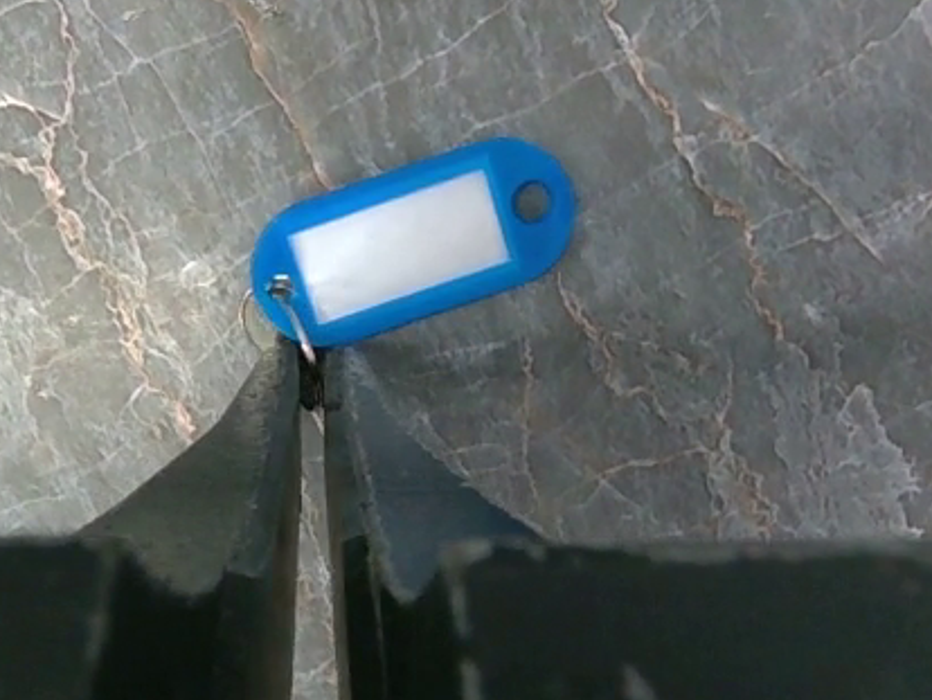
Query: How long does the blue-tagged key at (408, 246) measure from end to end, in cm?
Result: 5.0 cm
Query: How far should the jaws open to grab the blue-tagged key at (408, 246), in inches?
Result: 0.9 in
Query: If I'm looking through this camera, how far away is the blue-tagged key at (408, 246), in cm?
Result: 14.3 cm
